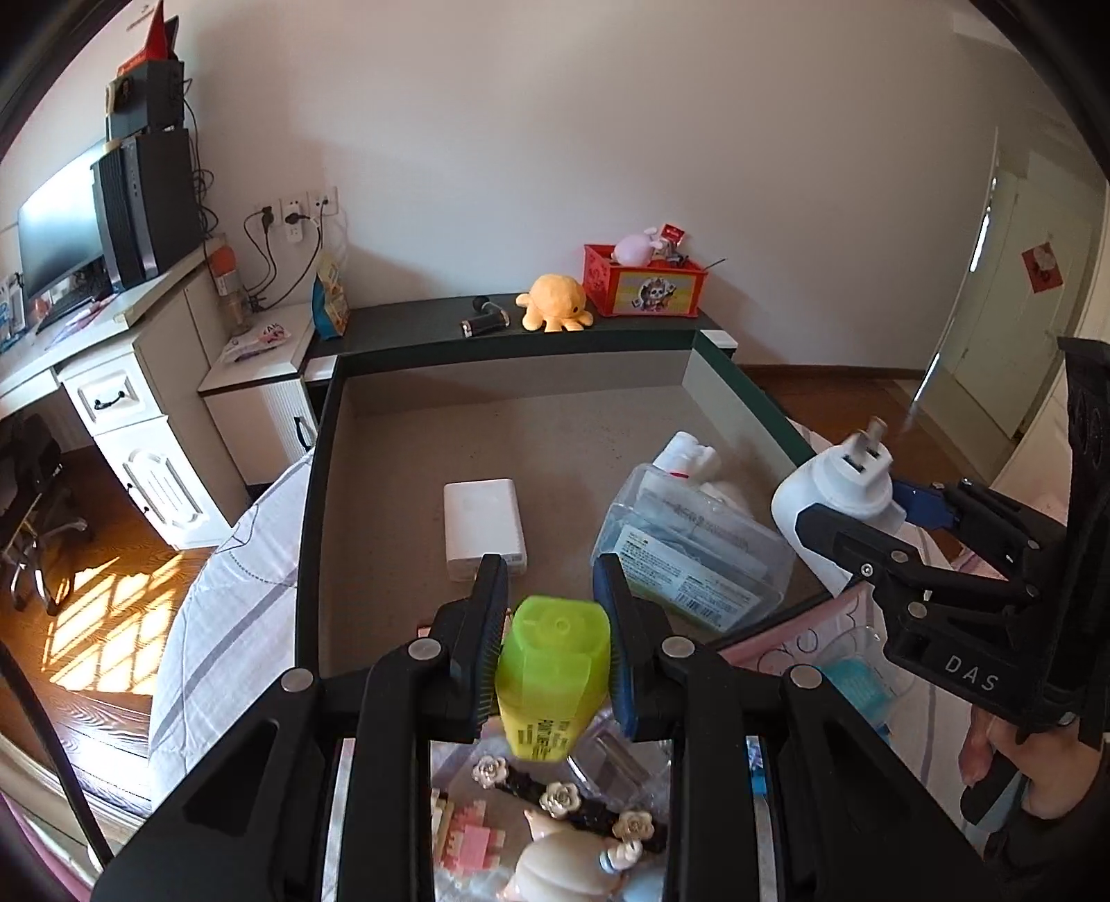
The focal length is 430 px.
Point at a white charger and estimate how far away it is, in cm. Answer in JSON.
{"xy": [483, 526], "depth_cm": 21.1}
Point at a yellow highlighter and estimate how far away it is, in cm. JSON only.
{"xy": [552, 676], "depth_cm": 8.0}
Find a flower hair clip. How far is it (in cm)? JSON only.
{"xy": [555, 799], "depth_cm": 12.5}
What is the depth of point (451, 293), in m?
1.215
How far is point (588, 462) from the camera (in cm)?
28.3
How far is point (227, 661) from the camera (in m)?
0.157
